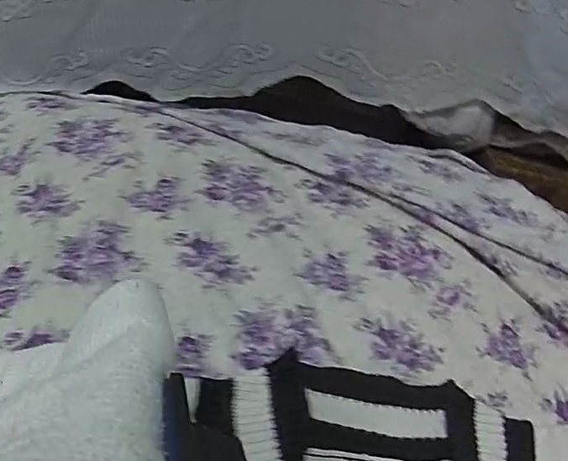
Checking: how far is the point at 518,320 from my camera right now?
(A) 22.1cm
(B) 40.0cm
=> B
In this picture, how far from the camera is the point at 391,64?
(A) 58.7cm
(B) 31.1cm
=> A
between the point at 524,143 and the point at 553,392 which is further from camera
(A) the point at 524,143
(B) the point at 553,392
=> A
